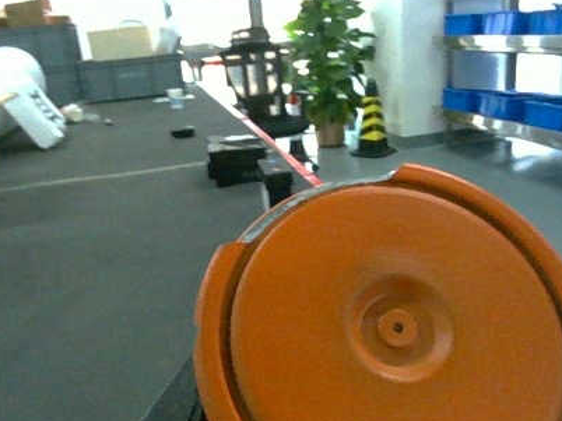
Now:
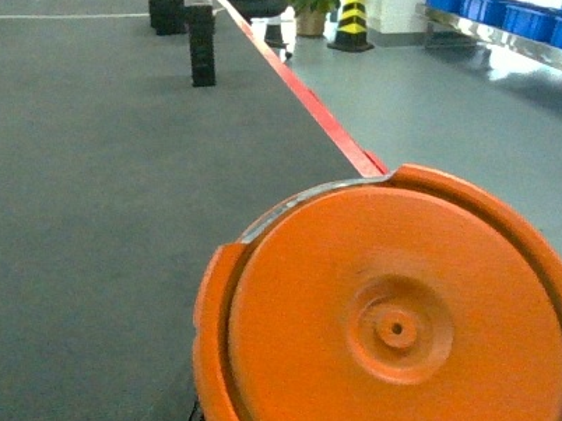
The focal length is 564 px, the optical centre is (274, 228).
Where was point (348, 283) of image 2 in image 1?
moved
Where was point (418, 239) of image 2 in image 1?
moved
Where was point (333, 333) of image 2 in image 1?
moved
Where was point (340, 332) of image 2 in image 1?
moved
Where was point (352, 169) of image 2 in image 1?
hidden
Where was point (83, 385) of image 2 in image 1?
out of view
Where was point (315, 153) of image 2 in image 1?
hidden
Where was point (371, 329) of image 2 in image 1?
moved
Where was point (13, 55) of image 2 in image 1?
[84, 225]
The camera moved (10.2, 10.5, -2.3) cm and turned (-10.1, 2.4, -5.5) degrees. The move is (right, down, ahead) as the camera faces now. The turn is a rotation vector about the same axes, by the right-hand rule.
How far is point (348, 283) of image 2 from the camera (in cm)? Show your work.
In image 1: it moved, so can't triangulate
Estimated depth ≈ 6.8 cm
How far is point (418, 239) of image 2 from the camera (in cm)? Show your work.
In image 1: it moved, so can't triangulate
Estimated depth ≈ 6.8 cm
